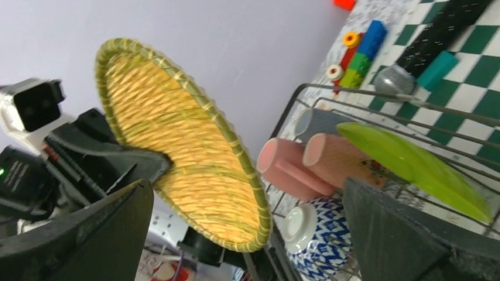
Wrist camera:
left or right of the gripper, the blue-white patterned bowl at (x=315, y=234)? right
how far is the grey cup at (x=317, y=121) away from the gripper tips approx. 31.6 cm
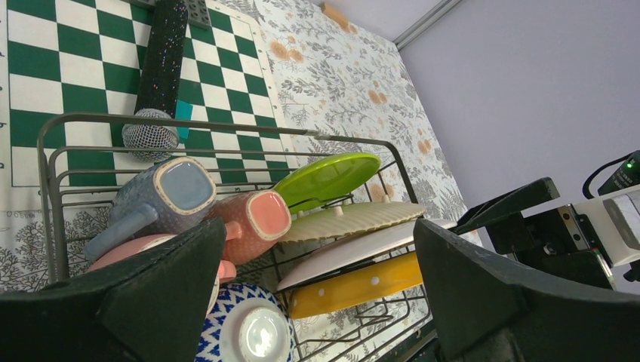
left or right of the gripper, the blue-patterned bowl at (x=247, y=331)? left
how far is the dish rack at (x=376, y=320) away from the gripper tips approx. 38.1 cm
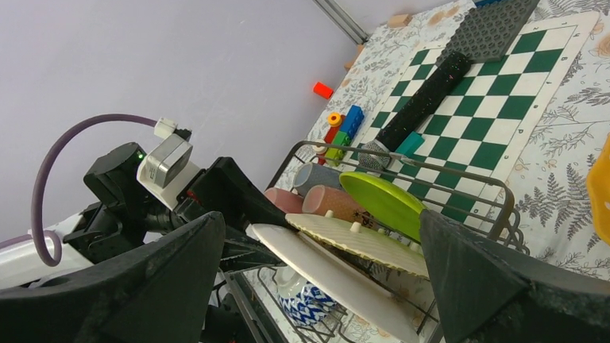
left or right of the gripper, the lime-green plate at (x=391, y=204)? right
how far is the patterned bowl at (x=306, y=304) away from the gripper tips approx. 33.3 cm
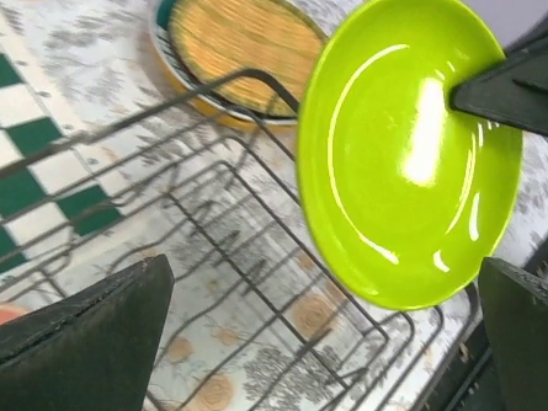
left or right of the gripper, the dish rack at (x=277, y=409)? left
